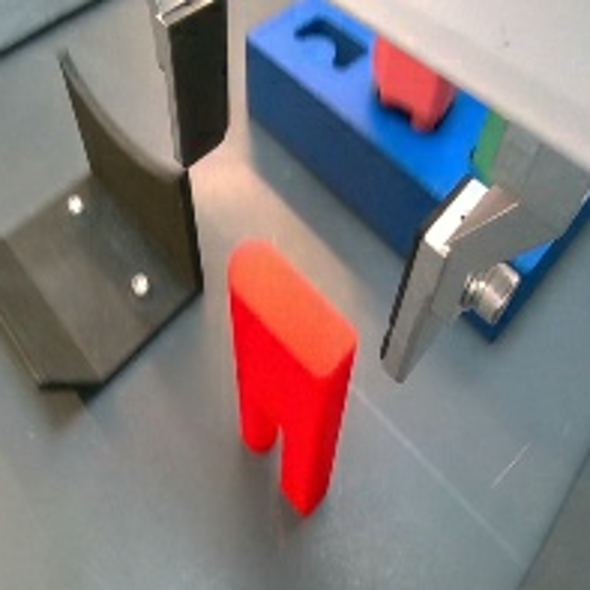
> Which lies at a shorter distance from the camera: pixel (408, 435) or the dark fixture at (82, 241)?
The nearer one is pixel (408, 435).
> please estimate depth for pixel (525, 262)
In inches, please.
I'd say 9.9 inches.
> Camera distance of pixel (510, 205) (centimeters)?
It's roughly 9.8 centimeters from the lens.
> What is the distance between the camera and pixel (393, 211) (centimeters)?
Roughly 30.4 centimeters from the viewpoint.
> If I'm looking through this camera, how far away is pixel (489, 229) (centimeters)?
Around 10.1 centimeters.
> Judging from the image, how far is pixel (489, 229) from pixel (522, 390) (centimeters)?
20.1 centimeters
